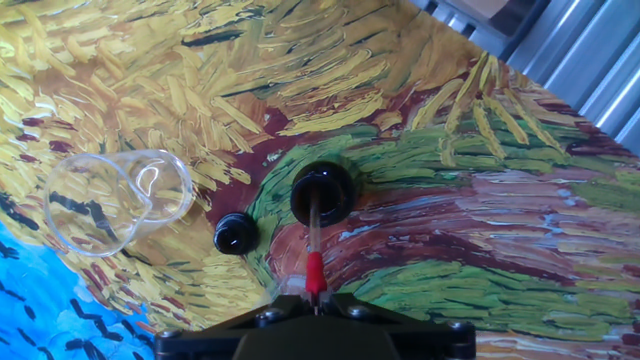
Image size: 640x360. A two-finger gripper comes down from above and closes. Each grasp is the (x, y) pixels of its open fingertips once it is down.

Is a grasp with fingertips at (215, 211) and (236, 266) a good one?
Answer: Yes

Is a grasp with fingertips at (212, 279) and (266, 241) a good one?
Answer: No

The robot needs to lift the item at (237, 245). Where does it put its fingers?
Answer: [[219, 210], [256, 257]]

